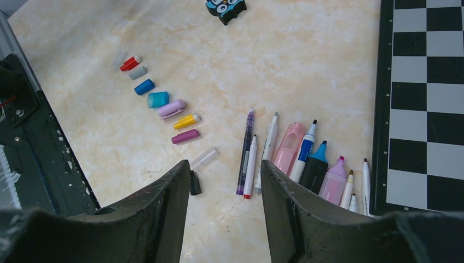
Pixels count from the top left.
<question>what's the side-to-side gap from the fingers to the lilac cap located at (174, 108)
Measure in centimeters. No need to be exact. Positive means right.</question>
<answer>-8</answer>
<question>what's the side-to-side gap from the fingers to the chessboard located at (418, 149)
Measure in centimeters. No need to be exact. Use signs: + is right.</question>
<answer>21</answer>
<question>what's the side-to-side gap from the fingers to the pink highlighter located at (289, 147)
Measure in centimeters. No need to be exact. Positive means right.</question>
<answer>8</answer>
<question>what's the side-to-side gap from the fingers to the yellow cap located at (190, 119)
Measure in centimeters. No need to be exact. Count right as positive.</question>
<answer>-6</answer>
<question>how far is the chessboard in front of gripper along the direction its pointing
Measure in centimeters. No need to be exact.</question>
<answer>7</answer>
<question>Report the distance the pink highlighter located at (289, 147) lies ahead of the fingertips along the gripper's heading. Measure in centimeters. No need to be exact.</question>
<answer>10</answer>
